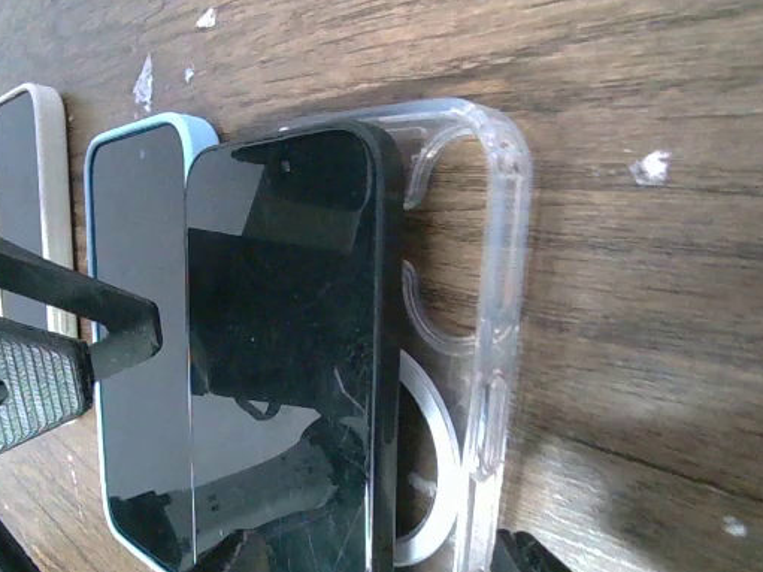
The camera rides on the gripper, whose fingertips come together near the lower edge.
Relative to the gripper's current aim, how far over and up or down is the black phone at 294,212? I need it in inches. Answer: 1 in left / 2 in up
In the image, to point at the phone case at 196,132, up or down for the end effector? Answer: up
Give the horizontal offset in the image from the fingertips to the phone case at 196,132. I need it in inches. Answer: 2 in left
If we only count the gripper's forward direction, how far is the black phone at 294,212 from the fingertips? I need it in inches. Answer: 2 in
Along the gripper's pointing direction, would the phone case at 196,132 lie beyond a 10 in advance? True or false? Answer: false
